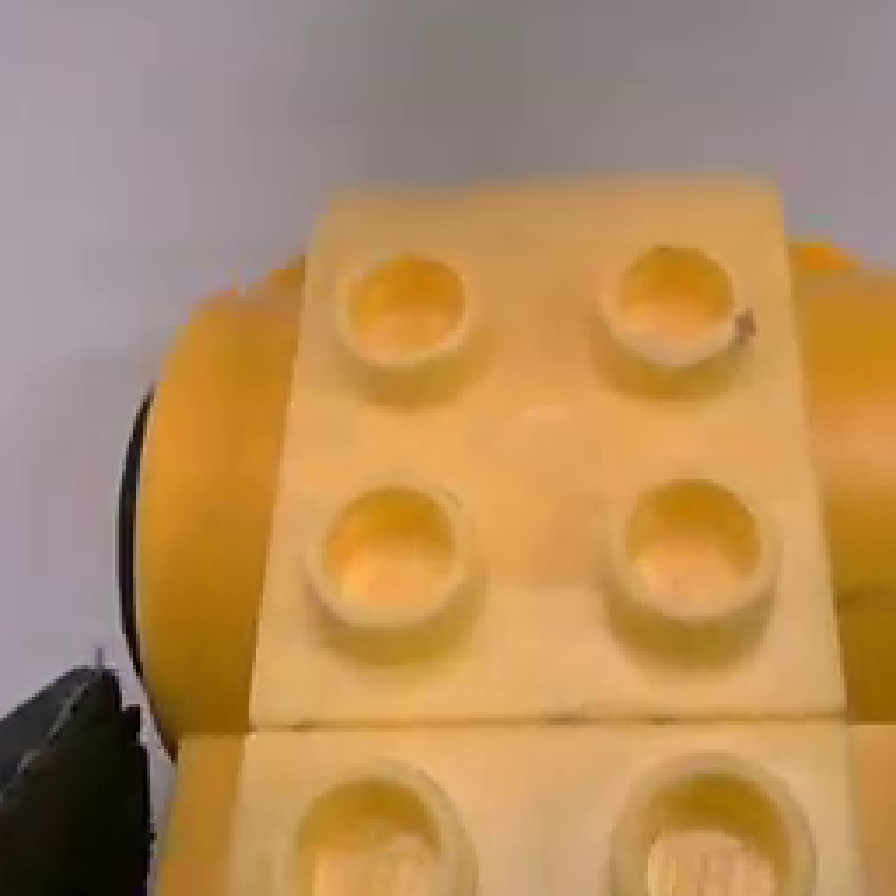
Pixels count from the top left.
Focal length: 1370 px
Q1. I'd like to know the width of the yellow block at pixel (551, 505).
A1. approximately 0.031 m

Q2. Say the depth of the yellow block at pixel (551, 505).
A2. approximately 0.079 m

